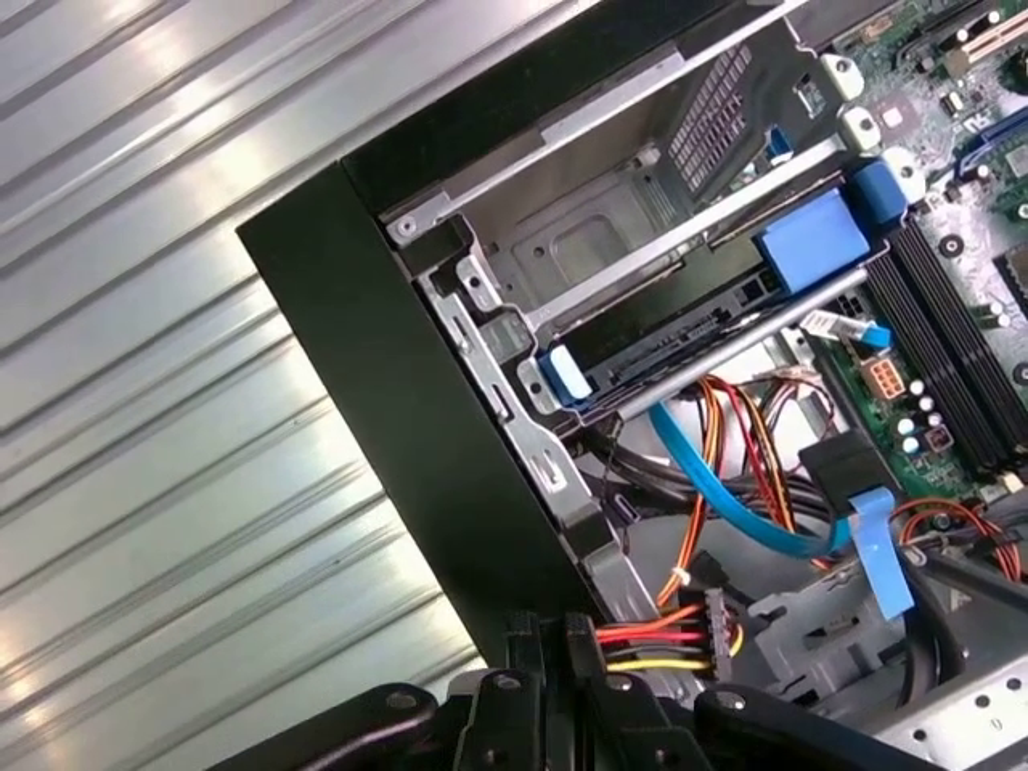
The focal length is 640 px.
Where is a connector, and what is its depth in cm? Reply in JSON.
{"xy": [879, 373], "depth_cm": 31.1}
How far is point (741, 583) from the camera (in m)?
0.339
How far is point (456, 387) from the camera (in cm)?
17.5
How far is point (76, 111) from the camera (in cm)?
35.5
